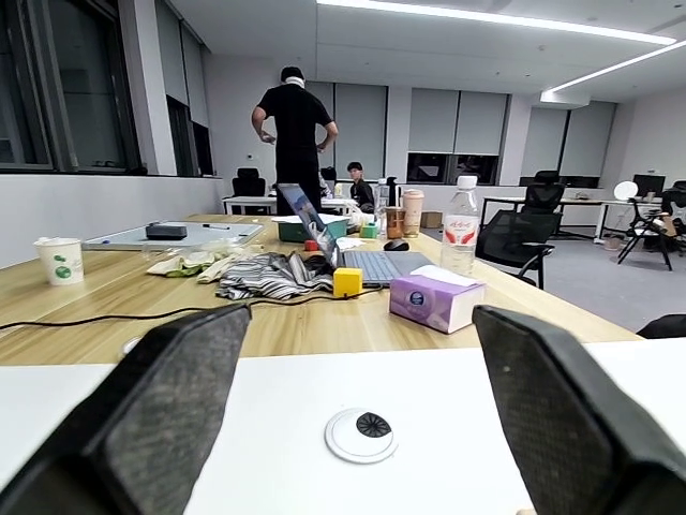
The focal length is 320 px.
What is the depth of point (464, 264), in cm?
62.5
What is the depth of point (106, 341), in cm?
38.9
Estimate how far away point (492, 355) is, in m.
0.08
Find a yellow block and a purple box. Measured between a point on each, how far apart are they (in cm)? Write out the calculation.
Yellow block: pixel (346, 278), depth: about 57.9 cm
Purple box: pixel (436, 305), depth: about 46.5 cm
Offset in the image plane: about 13.7 cm
Depth offset = 57.9 - 46.5 = 11.4 cm
Distance = sqrt(offset in the image plane^2 + depth offset^2) = sqrt(13.7^2 + 11.4^2) = 17.8 cm
